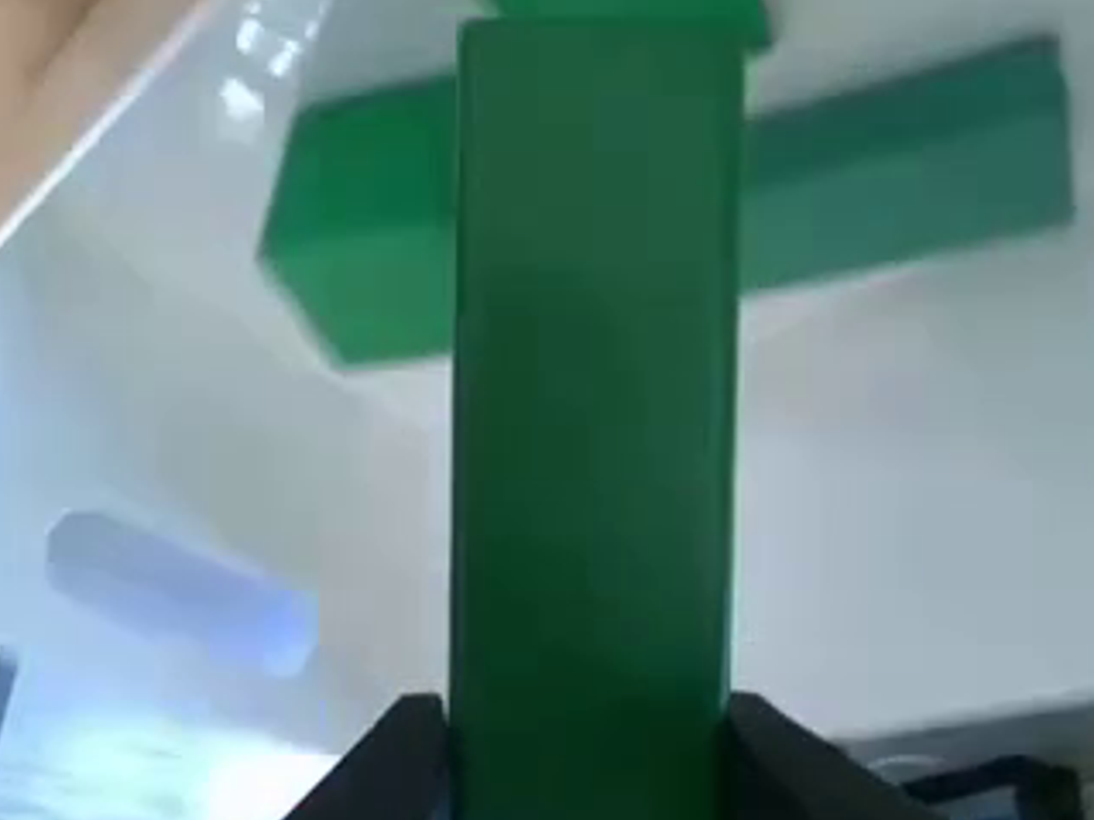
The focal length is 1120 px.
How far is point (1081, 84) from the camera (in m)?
0.165
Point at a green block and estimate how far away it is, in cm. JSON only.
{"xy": [588, 416], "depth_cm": 9.3}
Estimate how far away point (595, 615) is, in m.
0.093
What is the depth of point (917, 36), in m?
0.160
